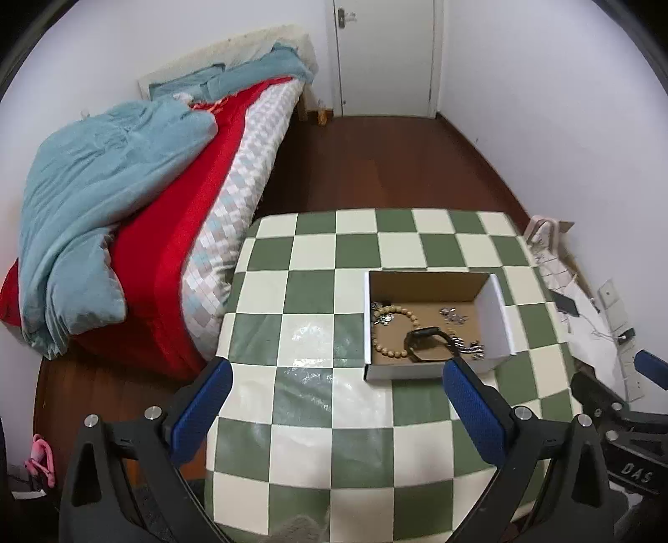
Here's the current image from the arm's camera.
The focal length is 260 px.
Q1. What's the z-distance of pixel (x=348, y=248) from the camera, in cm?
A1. 41.1

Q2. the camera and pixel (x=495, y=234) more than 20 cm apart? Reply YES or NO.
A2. YES.

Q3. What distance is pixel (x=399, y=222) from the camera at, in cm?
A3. 44.1

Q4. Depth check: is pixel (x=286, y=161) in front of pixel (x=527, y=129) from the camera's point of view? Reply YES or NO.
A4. NO.

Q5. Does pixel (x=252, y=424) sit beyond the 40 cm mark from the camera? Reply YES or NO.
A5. NO.

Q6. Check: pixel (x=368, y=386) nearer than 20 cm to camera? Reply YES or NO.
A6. NO.

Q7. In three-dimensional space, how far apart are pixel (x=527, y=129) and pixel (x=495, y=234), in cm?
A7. 93.8

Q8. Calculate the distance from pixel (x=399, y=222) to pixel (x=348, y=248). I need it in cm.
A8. 11.3

